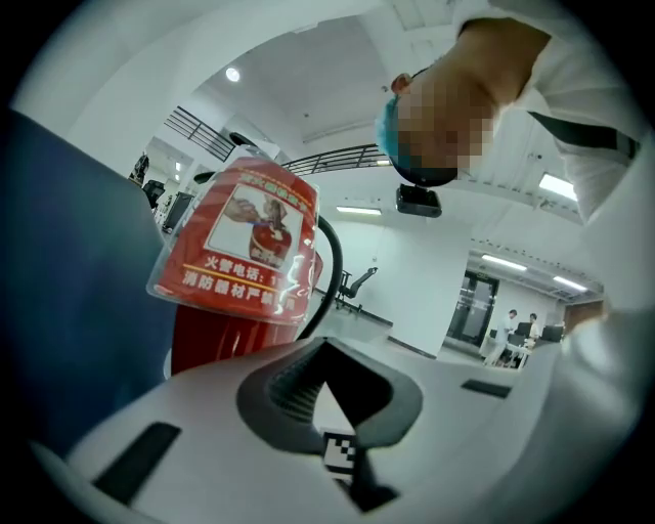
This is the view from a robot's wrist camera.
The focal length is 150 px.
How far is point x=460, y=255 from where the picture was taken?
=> The camera is 239.8 cm from point x=460, y=255.
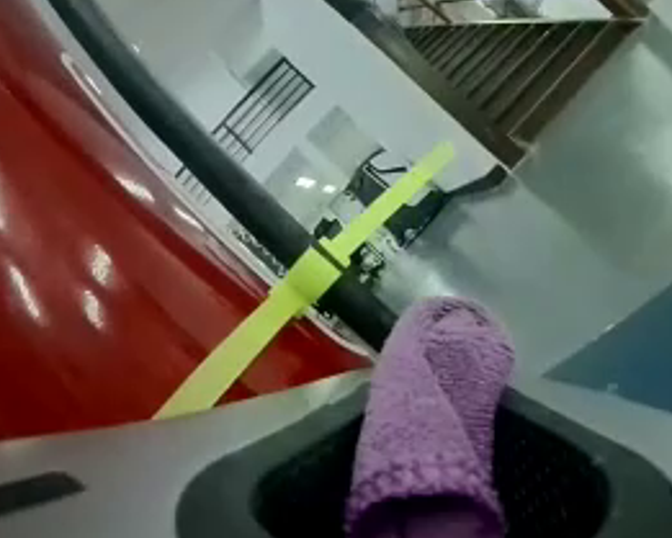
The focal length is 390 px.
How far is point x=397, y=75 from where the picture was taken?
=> The camera is 191.7 cm from point x=397, y=75.
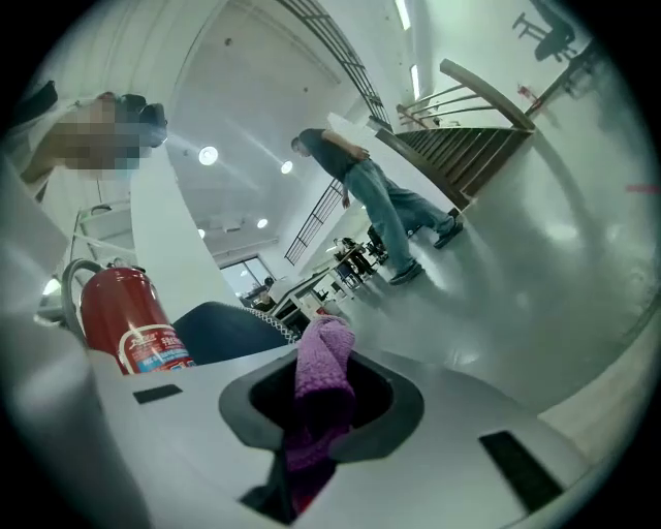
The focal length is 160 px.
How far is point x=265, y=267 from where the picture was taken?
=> The camera is 746.1 cm from point x=265, y=267.
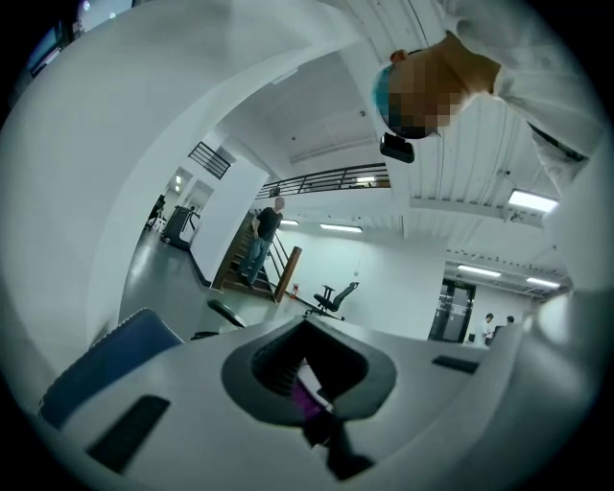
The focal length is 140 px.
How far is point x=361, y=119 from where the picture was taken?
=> The camera is 352.0 cm from point x=361, y=119.
